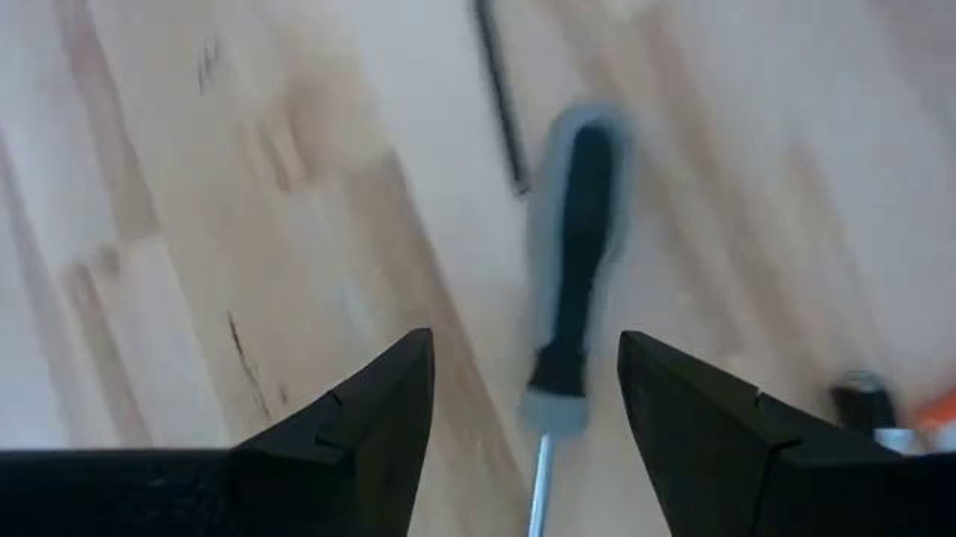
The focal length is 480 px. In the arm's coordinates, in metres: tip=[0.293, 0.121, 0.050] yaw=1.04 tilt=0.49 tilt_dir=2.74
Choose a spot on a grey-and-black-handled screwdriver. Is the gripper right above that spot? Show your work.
Grey-and-black-handled screwdriver: at (568, 269)
Spot straight below the gripper: (528, 345)
Offset right in the image: about 0.012 m
Offset up in the image: about 0.023 m
Image right, in the arm's axes = (cos(yaw), sin(yaw)) = (cos(1.04), sin(1.04)) = (0.506, 0.862)
Image up, in the arm's axes = (-sin(yaw), cos(yaw)) = (-0.862, 0.506)
Move = offset right * image right + offset up * image up = 0.012 * (0.506, 0.862) + 0.023 * (-0.862, 0.506) = (-0.014, 0.022) m
Target = tip + move = (0.293, 0.121) + (-0.014, 0.022) = (0.279, 0.143) m
Length of the move = sqrt((-0.014)^2 + 0.022^2) = 0.026 m
Lined up (within 0.02 m)? 0.026 >= 0.02, so no
